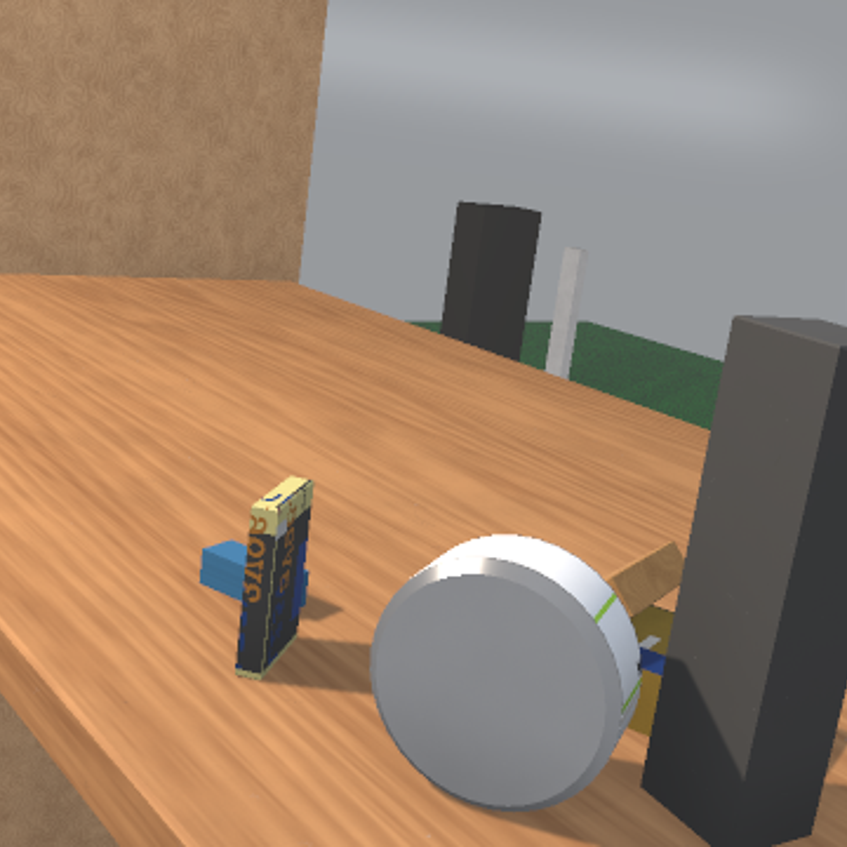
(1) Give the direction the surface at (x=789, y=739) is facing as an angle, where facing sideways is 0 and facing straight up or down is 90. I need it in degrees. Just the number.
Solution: 0
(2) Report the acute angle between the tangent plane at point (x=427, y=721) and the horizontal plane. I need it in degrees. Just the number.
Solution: 90
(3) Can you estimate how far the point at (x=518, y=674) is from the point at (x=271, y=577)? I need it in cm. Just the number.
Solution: 11.4
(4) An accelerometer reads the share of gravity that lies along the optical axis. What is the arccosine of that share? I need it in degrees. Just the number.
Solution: 76
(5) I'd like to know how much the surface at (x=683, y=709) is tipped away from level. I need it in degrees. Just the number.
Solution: 90
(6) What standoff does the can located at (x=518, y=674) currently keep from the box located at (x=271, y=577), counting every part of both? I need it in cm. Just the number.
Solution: 5.6
